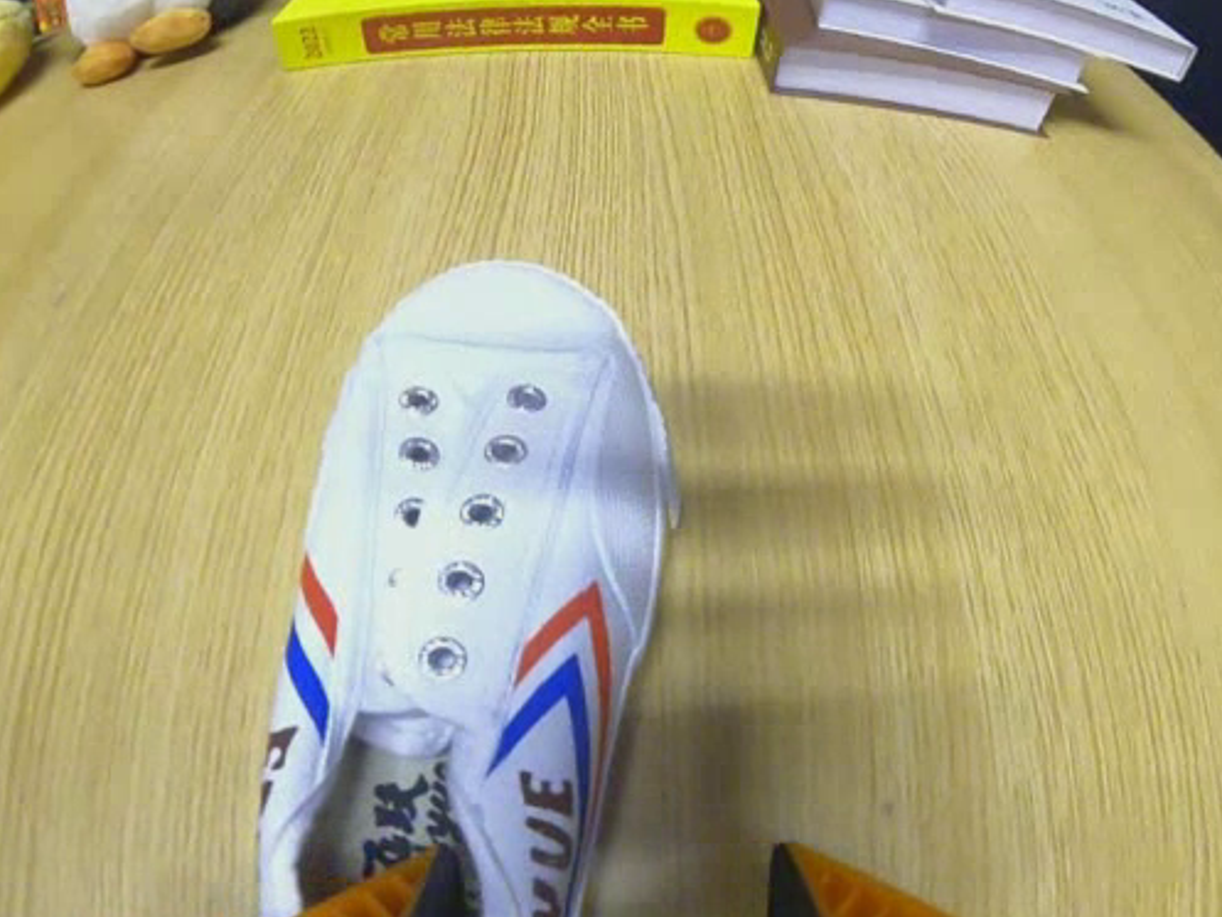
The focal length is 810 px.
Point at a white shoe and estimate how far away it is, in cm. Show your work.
Pixel: (500, 500)
Opposite edges: (286, 654), (612, 730)
Apparent span = sqrt((612 - 286)^2 + (730 - 654)^2) = 335 px
Real span: about 6.8 cm
Distance = focal length * real span / apparent span = 810 * 6.8 / 335 = 16.4 cm
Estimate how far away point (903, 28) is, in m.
0.302
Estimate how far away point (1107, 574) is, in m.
0.223
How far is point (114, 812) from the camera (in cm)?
18.1
